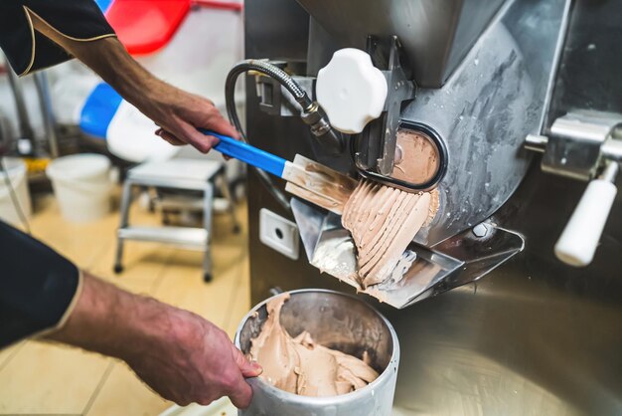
The physical width of the white plastic bucket at (x=81, y=186) comes out to 256 mm.
The metal lever at (x=582, y=162) is roughly 85 mm across.
From the image, the width of the ice cream scraper is estimated at 58 mm.
The ice cream scraper sits 899 mm from the camera.
At its longest, the metal lever at (x=582, y=162) measures roughly 178 mm.
Between the white plastic bucket at (x=81, y=186) and the metal lever at (x=582, y=162), the greater distance from the camera belongs to the white plastic bucket.
